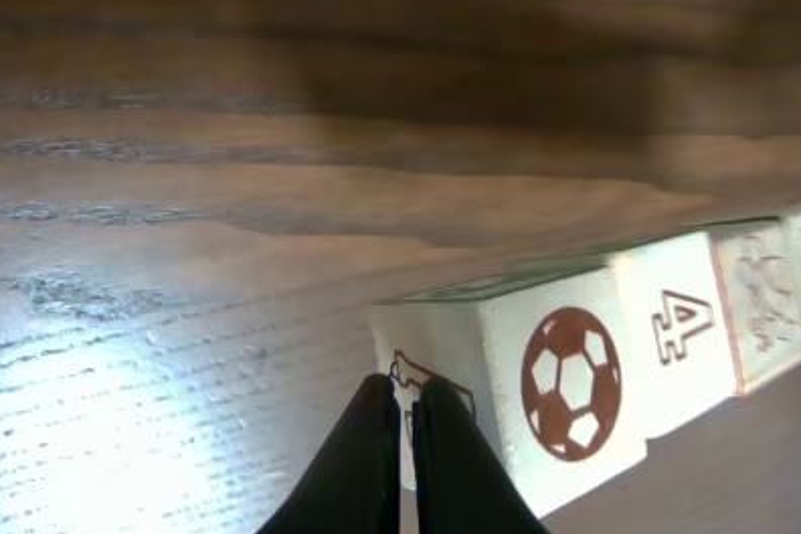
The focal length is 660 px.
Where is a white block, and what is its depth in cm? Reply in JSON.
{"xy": [672, 306], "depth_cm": 10.3}
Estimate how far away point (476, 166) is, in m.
0.180
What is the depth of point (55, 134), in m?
0.131
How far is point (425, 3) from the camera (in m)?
0.162
